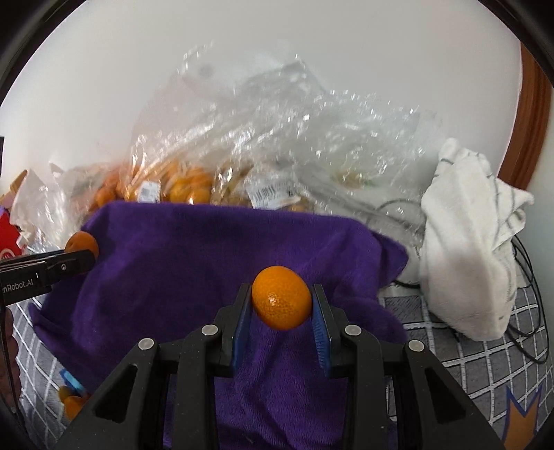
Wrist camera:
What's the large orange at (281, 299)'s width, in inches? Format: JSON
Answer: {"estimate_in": 1.1}
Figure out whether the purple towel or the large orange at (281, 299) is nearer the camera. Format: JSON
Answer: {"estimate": "large orange"}
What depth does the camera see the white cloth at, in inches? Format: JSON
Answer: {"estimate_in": 5.4}
